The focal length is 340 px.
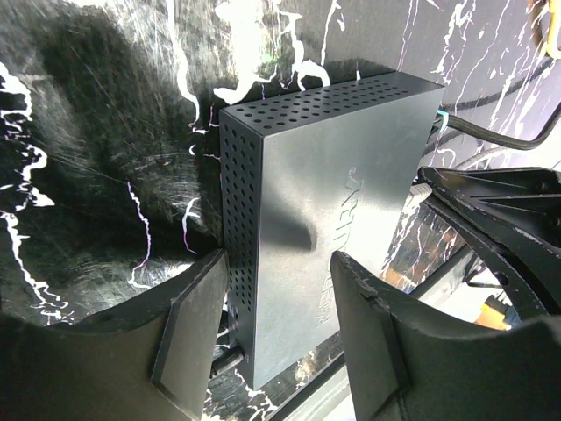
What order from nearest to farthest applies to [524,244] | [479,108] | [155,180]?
[155,180], [524,244], [479,108]

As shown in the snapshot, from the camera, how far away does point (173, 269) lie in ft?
0.452

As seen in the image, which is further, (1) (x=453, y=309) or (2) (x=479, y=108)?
(1) (x=453, y=309)

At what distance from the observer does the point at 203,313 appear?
113mm

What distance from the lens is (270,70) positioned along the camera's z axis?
117 millimetres

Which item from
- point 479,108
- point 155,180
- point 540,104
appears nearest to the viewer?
point 155,180

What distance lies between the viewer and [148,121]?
3.91 inches

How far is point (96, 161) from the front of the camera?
0.096 metres

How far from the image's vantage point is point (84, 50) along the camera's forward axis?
8.1 centimetres

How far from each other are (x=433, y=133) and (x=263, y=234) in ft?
0.493

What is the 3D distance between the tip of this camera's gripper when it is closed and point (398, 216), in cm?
7.9

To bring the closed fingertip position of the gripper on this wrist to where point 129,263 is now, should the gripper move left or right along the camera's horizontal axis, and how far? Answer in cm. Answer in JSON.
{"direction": "left", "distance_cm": 5.3}

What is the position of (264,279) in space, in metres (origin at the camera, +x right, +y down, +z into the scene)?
(-0.007, 0.026, 0.134)

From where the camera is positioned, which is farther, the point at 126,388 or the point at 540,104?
the point at 540,104

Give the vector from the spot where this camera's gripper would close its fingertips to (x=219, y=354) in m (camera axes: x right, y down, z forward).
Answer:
(-0.033, 0.059, 0.041)

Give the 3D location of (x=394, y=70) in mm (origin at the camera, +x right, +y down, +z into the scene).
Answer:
(53, -68, 160)

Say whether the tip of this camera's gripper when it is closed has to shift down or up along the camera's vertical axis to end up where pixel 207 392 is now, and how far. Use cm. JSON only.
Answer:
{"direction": "down", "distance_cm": 9.3}

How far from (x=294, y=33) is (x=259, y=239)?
0.071 metres

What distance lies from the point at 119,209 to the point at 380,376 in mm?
89

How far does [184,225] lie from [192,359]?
0.162 ft

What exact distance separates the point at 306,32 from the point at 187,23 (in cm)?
4.4

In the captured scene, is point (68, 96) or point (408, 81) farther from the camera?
point (408, 81)

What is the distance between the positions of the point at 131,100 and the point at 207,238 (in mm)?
63

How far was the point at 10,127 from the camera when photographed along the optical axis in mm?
79

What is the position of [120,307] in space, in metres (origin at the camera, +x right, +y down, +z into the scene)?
(-0.039, 0.023, 0.082)

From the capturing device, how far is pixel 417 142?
6.18 inches

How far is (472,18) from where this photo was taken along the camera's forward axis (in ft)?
0.590
